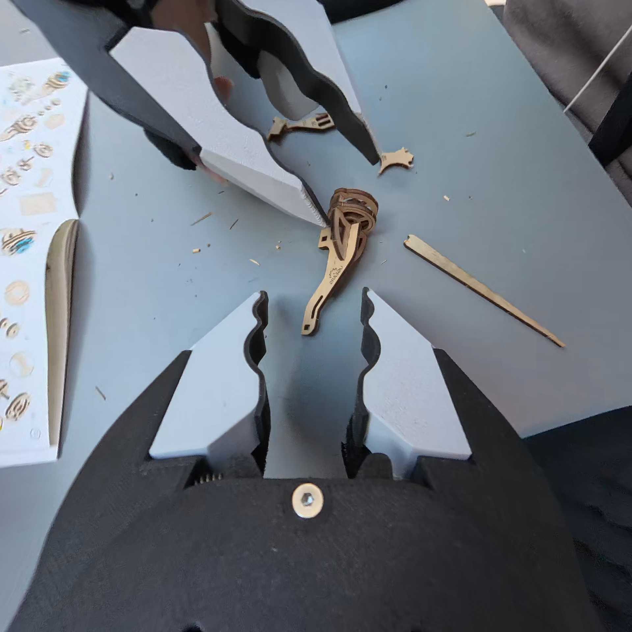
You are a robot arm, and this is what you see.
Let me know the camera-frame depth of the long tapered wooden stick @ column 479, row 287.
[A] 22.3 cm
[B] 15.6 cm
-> [B] 15.6 cm
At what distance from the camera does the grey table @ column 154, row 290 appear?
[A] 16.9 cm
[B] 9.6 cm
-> [A] 16.9 cm
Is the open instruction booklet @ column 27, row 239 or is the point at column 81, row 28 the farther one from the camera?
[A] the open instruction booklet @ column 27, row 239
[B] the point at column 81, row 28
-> [A] the open instruction booklet @ column 27, row 239
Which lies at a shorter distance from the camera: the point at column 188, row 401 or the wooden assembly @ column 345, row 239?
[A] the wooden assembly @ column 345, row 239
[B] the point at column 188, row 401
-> [B] the point at column 188, row 401
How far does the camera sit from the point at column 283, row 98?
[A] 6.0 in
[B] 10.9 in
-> [A] 6.0 in
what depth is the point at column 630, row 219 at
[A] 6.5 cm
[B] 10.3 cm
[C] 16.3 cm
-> [C] 16.3 cm
